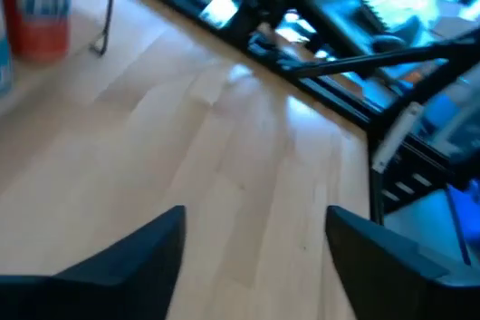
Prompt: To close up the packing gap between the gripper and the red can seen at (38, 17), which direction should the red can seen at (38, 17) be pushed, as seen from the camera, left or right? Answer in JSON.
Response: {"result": "right"}

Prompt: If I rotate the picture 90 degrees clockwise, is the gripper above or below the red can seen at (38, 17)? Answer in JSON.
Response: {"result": "below"}

